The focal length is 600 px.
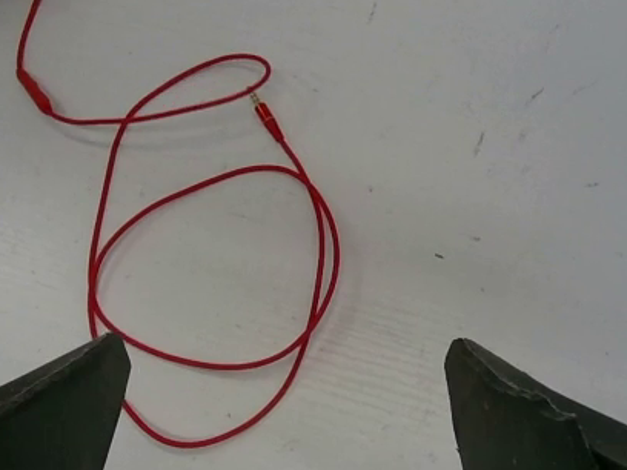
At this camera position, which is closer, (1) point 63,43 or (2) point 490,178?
(2) point 490,178

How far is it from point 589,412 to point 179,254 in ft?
0.838

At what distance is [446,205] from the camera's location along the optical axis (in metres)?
0.323

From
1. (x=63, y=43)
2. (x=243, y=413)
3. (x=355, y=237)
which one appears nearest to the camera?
(x=243, y=413)

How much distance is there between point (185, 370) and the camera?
30.2 centimetres

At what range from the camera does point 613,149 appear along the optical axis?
327 millimetres

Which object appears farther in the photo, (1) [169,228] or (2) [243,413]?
(1) [169,228]

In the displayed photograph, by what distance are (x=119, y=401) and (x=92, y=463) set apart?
21mm

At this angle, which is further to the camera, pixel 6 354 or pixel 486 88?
pixel 486 88

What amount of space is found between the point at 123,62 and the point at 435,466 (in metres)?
0.286

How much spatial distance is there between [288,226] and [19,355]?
0.517 feet

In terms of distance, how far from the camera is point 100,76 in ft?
1.193

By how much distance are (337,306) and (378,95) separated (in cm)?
12.3

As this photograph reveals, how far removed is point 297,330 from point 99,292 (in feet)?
0.357

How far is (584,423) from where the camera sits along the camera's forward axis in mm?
91

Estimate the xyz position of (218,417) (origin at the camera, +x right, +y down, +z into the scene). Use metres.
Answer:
(-0.047, 0.091, 0.293)

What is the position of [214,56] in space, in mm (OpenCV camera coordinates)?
(-58, -104, 362)

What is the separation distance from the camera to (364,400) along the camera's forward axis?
0.956 ft

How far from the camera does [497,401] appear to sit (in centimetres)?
11.2

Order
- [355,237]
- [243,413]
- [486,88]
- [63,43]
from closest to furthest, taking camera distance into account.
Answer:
1. [243,413]
2. [355,237]
3. [486,88]
4. [63,43]

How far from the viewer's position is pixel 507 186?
32.4 cm

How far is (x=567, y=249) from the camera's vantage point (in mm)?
310

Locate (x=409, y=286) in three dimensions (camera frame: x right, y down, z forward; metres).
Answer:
(0.049, 0.027, 0.309)
